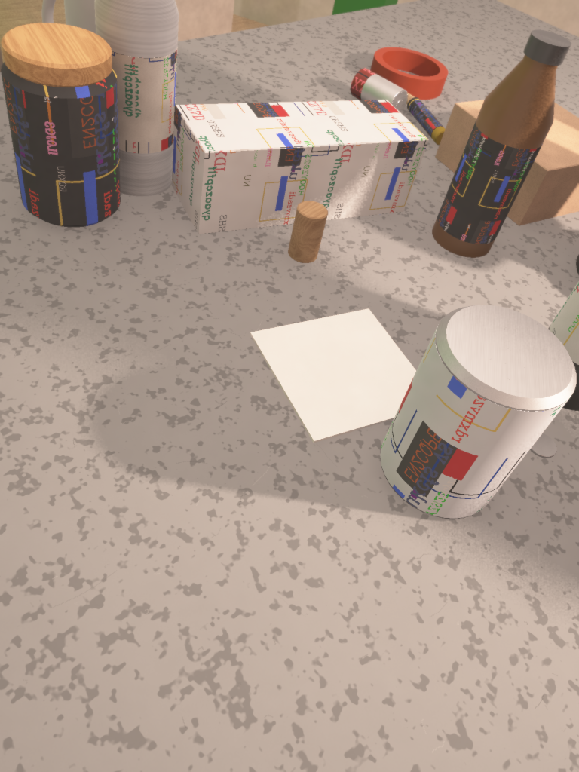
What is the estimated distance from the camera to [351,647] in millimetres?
313

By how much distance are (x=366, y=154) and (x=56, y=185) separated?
9.88 inches

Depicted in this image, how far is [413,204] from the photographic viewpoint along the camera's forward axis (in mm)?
611

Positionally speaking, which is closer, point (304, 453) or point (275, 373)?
point (304, 453)

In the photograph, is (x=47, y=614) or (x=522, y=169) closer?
(x=47, y=614)

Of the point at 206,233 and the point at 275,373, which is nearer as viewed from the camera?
the point at 275,373

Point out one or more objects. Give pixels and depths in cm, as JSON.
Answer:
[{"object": "coin", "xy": [544, 447], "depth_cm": 42.4}, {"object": "can", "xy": [474, 408], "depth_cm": 30.3}]

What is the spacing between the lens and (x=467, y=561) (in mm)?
357

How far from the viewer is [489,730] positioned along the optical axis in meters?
0.30

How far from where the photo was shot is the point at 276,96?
2.359ft

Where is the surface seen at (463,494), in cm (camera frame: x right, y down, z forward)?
(9.7, 6.0, 34.9)

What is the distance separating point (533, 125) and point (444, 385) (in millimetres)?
280

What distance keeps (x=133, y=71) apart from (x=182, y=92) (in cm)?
24.0

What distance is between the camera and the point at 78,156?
0.45m

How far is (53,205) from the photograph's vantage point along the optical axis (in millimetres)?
474

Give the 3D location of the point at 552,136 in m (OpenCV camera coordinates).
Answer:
(0.264, -0.250, 0.627)

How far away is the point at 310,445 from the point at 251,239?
215 millimetres

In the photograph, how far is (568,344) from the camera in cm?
42.8
